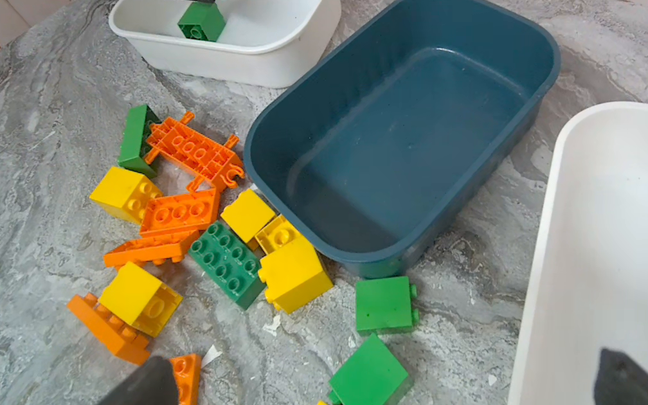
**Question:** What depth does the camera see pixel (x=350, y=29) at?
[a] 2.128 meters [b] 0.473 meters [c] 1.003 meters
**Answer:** [b]

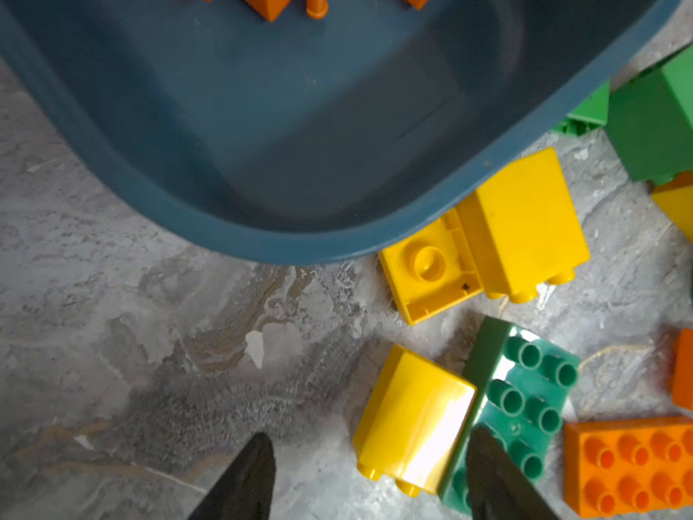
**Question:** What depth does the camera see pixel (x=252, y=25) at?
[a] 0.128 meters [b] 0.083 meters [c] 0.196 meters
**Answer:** [a]

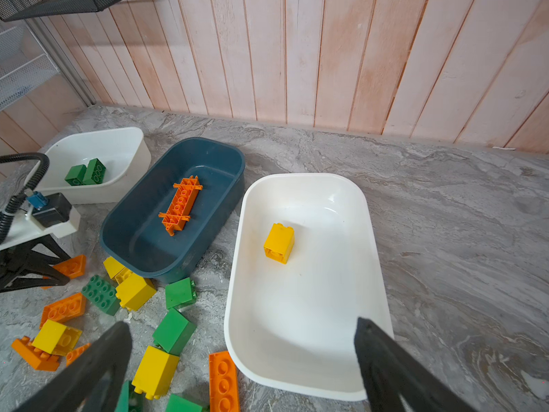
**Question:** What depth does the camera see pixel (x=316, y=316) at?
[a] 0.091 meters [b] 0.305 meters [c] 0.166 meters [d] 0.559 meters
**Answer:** [b]

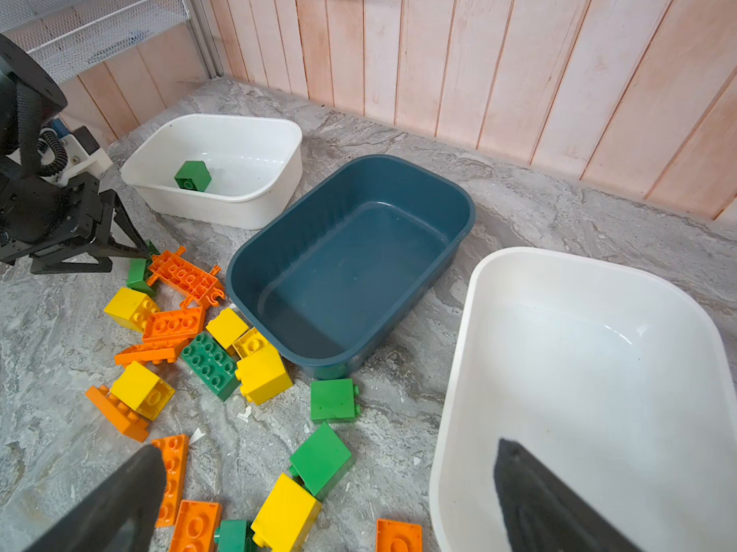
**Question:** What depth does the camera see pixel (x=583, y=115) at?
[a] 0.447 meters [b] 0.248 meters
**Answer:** [a]

